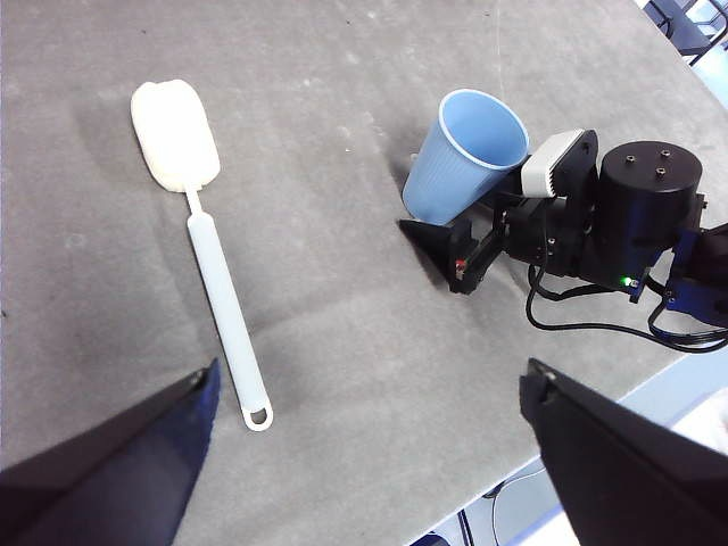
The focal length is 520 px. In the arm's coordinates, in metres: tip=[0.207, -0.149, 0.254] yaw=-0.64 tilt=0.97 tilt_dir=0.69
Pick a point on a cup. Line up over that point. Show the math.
Cup: pixel (461, 154)
Where the gripper would land: (247, 513)
Gap right in the picture ≈ 0.114 m
Gap up in the picture ≈ 0.238 m
Picture right, in the arm's axes = (cos(yaw), sin(yaw)) = (cos(-0.64), sin(-0.64)) = (0.802, -0.597)
Picture up, in the arm's axes = (-sin(yaw), cos(yaw)) = (0.597, 0.802)
Move = gap right · picture right + gap up · picture up = 0.114 · (0.802, -0.597) + 0.238 · (0.597, 0.802) = (0.234, 0.123) m
New position = tip + move = (0.207, -0.149) + (0.234, 0.123) = (0.441, -0.026) m
Distance to move = √(0.234² + 0.123²) = 0.264 m
Lined up already (within 0.02 m)? 0.264 ≥ 0.02, so no
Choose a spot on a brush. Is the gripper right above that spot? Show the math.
Brush: pixel (217, 296)
Where the gripper would land: (247, 513)
Gap right in the picture ≈ -0.042 m
Gap up in the picture ≈ 0.136 m
Picture right, in the arm's axes = (cos(yaw), sin(yaw)) = (cos(-0.64), sin(-0.64)) = (0.802, -0.597)
Picture up, in the arm's axes = (-sin(yaw), cos(yaw)) = (0.597, 0.802)
Move = gap right · picture right + gap up · picture up = -0.042 · (0.802, -0.597) + 0.136 · (0.597, 0.802) = (0.048, 0.134) m
New position = tip + move = (0.207, -0.149) + (0.048, 0.134) = (0.255, -0.015) m
Distance to move = √(0.048² + 0.134²) = 0.142 m
Lined up (within 0.02 m)? 0.142 ≥ 0.02, so no
